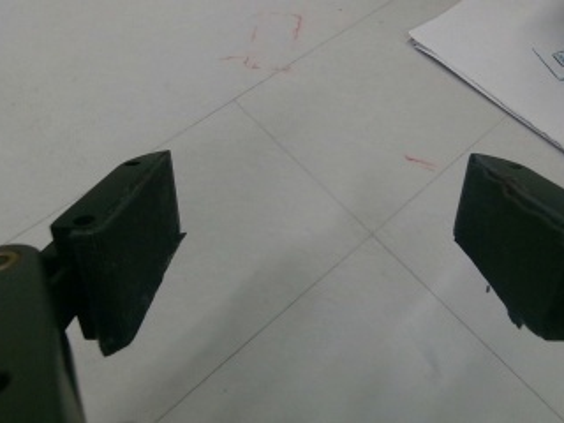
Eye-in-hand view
Question: I want to know how far the paper at (x=554, y=97) is from the camera. Report lengths in cm.
Answer: Around 17.4cm.

Question: Looking at this photo, what's the depth of pixel (x=101, y=245)? Report lengths in cm.
Answer: Around 7.0cm.

Question: Given pixel (x=358, y=201) and pixel (x=126, y=224), return the one closer to the camera.
Answer: Pixel (x=126, y=224).

